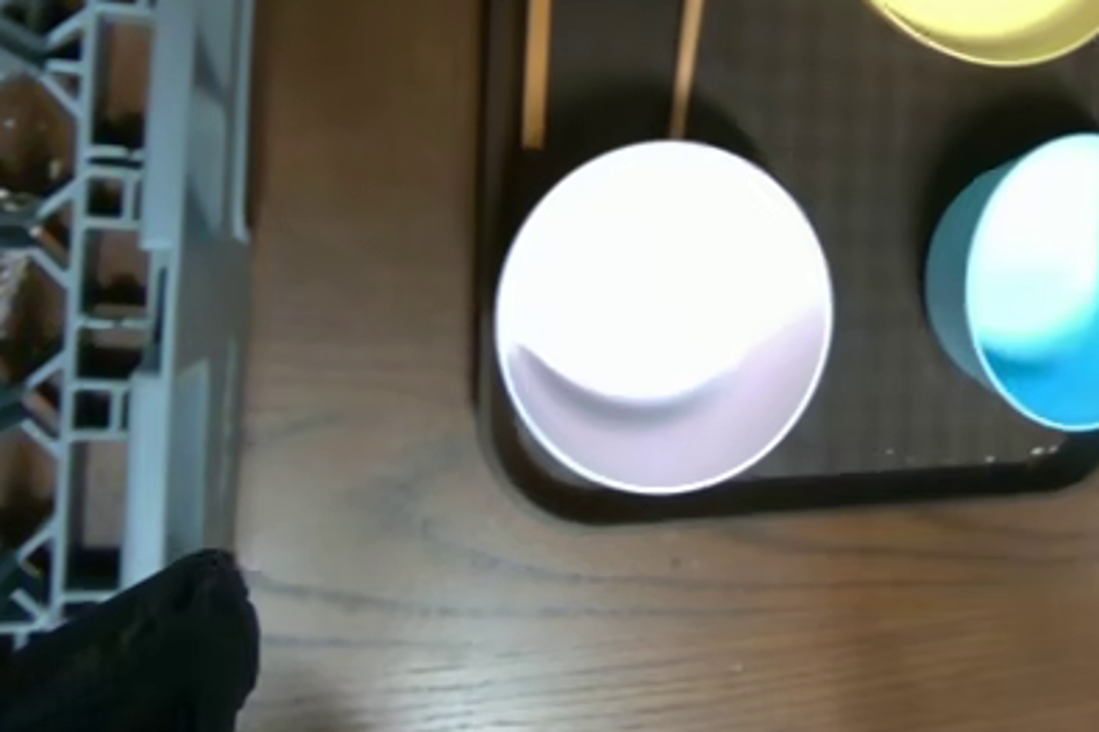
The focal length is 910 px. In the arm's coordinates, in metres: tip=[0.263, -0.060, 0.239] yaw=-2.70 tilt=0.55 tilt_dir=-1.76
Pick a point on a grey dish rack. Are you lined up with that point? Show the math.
Grey dish rack: pixel (9, 210)
Spot straight below the gripper: (437, 347)
Error right in the picture ≈ -0.130 m
Error up in the picture ≈ 0.047 m
Picture right, in the arm's axes = (cos(yaw), sin(yaw)) = (cos(-2.70), sin(-2.70)) = (-0.904, -0.427)
Picture up, in the arm's axes = (-sin(yaw), cos(yaw)) = (0.427, -0.904)
Move = error right × picture right + error up × picture up = -0.130 × (-0.904, -0.427) + 0.047 × (0.427, -0.904) = (0.138, 0.013) m
New position = tip + move = (0.263, -0.060) + (0.138, 0.013) = (0.401, -0.047) m
Distance to move = √(0.138² + 0.013²) = 0.139 m
Lined up (within 0.02 m)? 0.139 ≥ 0.02, so no
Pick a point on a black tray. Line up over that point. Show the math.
Black tray: pixel (869, 118)
Spot straight below the gripper: (437, 347)
Error right in the picture ≈ 0.176 m
Error up in the picture ≈ 0.092 m
Picture right, in the arm's axes = (cos(yaw), sin(yaw)) = (cos(-2.70), sin(-2.70)) = (-0.904, -0.427)
Picture up, in the arm's axes = (-sin(yaw), cos(yaw)) = (0.427, -0.904)
Move = error right × picture right + error up × picture up = 0.176 × (-0.904, -0.427) + 0.092 × (0.427, -0.904) = (-0.120, -0.158) m
New position = tip + move = (0.263, -0.060) + (-0.120, -0.158) = (0.143, -0.218) m
Distance to move = √((-0.120)² + (-0.158)²) = 0.198 m
Lined up to begin with (within 0.02 m)? 0.198 ≥ 0.02, so no
